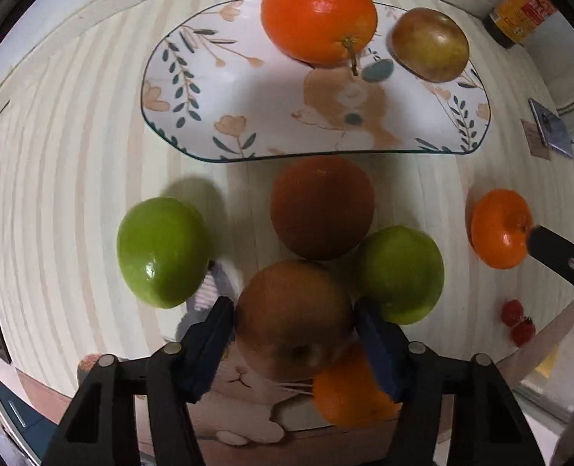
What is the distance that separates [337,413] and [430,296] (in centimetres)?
8.3

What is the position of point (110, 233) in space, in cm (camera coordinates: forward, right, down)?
(14.7, -13.4, 0.0)

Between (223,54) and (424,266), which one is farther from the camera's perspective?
(223,54)

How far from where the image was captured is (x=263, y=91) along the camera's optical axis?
5.68 inches

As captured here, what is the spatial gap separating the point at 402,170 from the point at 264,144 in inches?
3.82

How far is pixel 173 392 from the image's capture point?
0.171 feet

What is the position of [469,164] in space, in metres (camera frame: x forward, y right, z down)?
(0.156, 0.154, -0.059)

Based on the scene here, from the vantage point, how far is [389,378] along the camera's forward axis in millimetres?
64

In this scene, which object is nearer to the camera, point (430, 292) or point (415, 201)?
point (430, 292)

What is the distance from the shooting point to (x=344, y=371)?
0.11 metres

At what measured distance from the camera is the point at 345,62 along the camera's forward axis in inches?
5.78

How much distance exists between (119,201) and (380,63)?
0.750 ft

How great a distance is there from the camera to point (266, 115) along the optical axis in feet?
0.47

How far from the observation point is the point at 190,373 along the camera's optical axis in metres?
0.07

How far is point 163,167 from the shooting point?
0.490 feet

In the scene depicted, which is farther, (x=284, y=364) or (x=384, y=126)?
(x=384, y=126)

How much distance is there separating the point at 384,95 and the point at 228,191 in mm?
132

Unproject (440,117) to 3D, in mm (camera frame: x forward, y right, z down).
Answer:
(147, 121, -93)

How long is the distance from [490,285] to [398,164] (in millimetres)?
140

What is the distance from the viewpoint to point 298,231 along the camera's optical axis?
0.355ft

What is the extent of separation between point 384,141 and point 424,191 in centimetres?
5.2
